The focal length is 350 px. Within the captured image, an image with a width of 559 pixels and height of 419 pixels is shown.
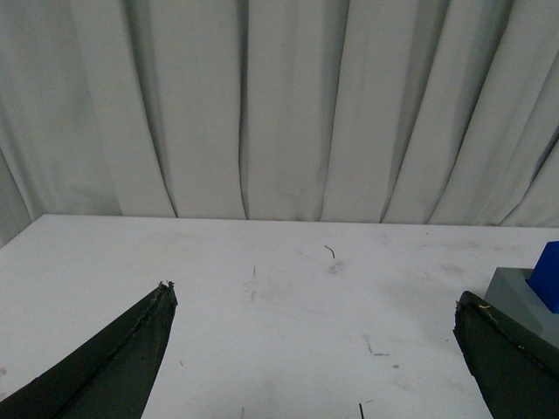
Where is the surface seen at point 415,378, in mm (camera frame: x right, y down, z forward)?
(146, 176, 371)

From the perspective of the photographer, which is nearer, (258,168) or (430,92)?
(430,92)

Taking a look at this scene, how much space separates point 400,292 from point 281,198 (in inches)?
9.46

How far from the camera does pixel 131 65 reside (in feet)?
1.486

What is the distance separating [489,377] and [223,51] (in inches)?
17.96

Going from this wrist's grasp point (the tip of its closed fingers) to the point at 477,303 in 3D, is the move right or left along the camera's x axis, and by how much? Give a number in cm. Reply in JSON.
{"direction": "right", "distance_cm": 4.3}

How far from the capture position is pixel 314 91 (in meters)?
0.475

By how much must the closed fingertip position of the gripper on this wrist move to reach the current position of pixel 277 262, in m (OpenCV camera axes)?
(-0.012, 0.051, 0.425)

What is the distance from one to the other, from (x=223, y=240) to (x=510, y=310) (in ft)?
1.303

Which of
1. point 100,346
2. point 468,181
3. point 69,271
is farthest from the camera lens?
point 468,181

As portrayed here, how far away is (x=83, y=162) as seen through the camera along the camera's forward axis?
0.561 m

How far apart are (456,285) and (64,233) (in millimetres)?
606

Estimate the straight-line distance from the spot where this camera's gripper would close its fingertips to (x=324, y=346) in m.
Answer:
0.331

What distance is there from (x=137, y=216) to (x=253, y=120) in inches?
11.09

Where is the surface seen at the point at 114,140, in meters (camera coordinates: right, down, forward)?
(-0.246, -0.110, 0.518)

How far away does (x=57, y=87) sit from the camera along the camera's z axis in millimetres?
486

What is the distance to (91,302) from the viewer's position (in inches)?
17.72

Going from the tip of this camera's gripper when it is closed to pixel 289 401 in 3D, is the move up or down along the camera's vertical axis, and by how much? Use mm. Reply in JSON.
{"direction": "down", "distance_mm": 164}

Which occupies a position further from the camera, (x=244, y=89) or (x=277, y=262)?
(x=277, y=262)

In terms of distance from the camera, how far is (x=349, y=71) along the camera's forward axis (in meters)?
0.457

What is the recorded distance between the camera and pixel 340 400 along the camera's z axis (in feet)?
1.140

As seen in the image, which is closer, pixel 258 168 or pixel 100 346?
pixel 100 346

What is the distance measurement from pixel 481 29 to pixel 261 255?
1.393 ft

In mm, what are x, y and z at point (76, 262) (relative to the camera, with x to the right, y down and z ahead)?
(-302, 71, 516)

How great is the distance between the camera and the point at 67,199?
1.998 feet

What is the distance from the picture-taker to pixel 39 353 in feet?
1.255

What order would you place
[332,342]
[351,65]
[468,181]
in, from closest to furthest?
[332,342] → [351,65] → [468,181]
